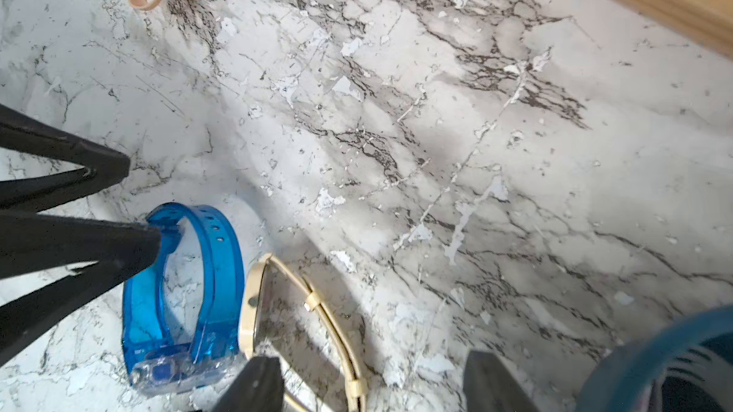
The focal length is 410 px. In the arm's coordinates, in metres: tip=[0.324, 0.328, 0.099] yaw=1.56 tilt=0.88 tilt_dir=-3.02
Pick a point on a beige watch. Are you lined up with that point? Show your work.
Beige watch: pixel (249, 316)
Spot straight below the gripper: (395, 360)
Error right in the picture ~ -0.052 m
Error up in the picture ~ 0.014 m
Picture right, in the arm's axes = (cos(yaw), sin(yaw)) = (cos(1.56), sin(1.56)) = (0.011, 1.000)
Picture up, in the arm's axes = (-sin(yaw), cos(yaw)) = (-1.000, 0.011)
Move = error right * picture right + error up * picture up = -0.052 * (0.011, 1.000) + 0.014 * (-1.000, 0.011) = (-0.015, -0.052) m
Goal = tip + move = (0.324, 0.328) + (-0.015, -0.052) = (0.309, 0.276) m
Length of the move = sqrt((-0.015)**2 + (-0.052)**2) = 0.054 m
Lined up (within 0.02 m)? 0.054 >= 0.02, so no
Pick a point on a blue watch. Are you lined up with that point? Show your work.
Blue watch: pixel (168, 367)
Spot straight below the gripper: (395, 360)
Error right in the picture ~ -0.086 m
Error up in the picture ~ -0.002 m
Picture right, in the arm's axes = (cos(yaw), sin(yaw)) = (cos(1.56), sin(1.56)) = (0.011, 1.000)
Picture up, in the arm's axes = (-sin(yaw), cos(yaw)) = (-1.000, 0.011)
Move = error right * picture right + error up * picture up = -0.086 * (0.011, 1.000) + (-0.002) * (-1.000, 0.011) = (0.001, -0.086) m
Goal = tip + move = (0.324, 0.328) + (0.001, -0.086) = (0.325, 0.242) m
Length of the move = sqrt(0.001**2 + (-0.086)**2) = 0.086 m
Lined up (within 0.02 m)? 0.086 >= 0.02, so no
